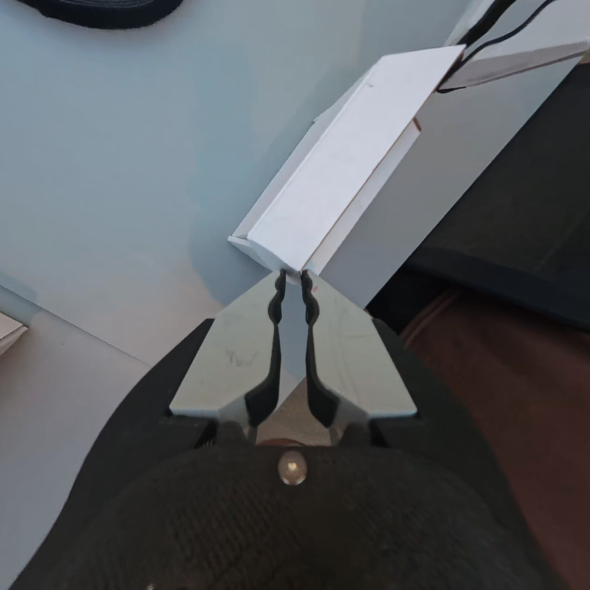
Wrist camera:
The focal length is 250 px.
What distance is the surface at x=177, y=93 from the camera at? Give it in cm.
20.7 cm from the camera.
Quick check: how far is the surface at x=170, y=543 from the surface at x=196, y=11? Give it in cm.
That's roughly 31.6 cm.
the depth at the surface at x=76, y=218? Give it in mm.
I'd say 202 mm.
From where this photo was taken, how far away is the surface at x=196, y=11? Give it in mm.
The camera is 198 mm from the surface at x=196, y=11.
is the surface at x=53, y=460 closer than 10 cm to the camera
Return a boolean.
false
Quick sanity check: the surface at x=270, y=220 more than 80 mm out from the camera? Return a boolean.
true
